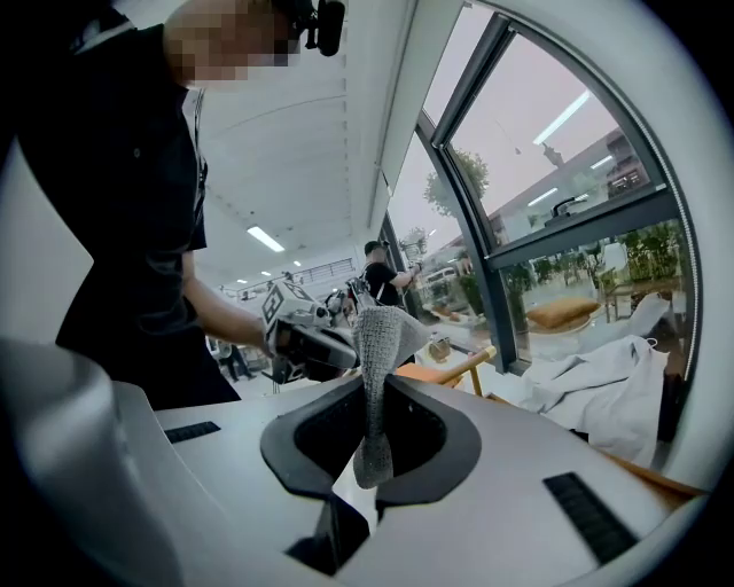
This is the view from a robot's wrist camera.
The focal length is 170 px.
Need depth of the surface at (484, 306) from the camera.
~90.5 centimetres.
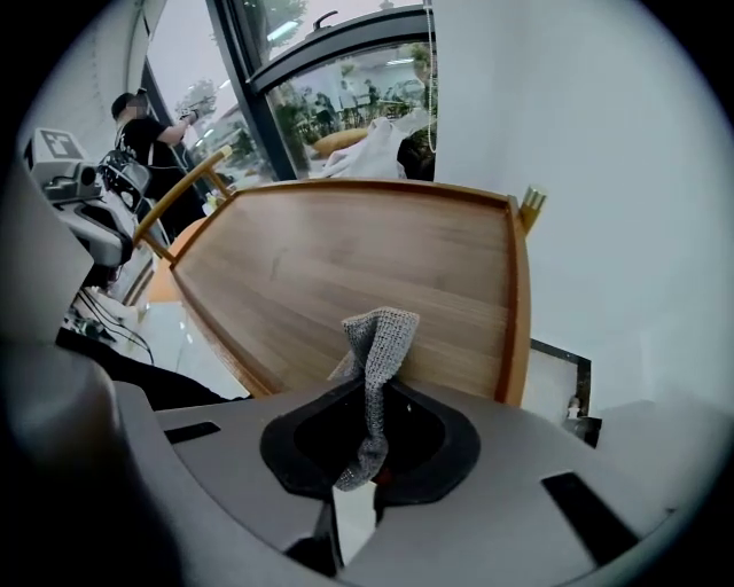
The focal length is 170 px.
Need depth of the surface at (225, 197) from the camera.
~36.1 centimetres.
